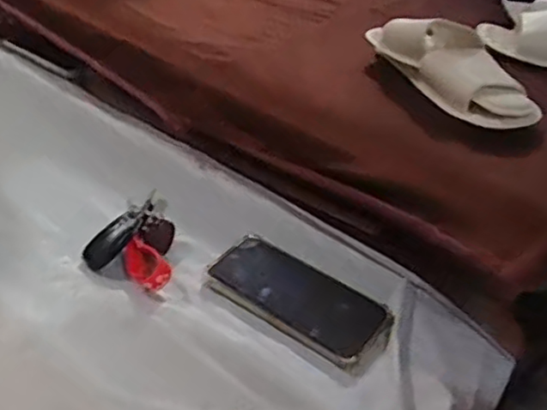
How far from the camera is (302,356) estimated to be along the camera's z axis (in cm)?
53.4

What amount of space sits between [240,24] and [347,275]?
38.5cm

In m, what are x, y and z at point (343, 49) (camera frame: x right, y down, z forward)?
(0.087, -0.195, 0.798)

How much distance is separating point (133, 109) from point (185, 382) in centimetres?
41.5

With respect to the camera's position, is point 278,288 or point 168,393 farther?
point 278,288

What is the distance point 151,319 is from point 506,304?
0.30 m

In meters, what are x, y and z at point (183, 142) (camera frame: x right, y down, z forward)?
(-0.108, -0.074, 0.765)

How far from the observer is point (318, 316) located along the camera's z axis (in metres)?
0.56

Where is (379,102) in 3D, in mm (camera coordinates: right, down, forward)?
(115, -112, 693)

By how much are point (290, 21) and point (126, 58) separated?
232 millimetres

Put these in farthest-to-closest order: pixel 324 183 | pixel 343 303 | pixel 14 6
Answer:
pixel 14 6 → pixel 324 183 → pixel 343 303

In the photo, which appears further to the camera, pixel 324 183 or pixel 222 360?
pixel 324 183

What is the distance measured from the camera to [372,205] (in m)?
0.63

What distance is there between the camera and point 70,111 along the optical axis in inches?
33.54

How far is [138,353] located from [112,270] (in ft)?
0.35

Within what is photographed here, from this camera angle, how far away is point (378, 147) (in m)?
0.65

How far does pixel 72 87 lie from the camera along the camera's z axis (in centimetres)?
87.8

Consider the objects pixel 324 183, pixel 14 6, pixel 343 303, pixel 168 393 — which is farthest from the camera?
pixel 14 6

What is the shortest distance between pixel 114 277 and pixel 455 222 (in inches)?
12.59

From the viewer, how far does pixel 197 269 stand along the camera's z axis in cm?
60.5

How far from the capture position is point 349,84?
2.404 ft

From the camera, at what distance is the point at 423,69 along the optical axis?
71.5 cm

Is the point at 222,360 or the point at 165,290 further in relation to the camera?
the point at 165,290
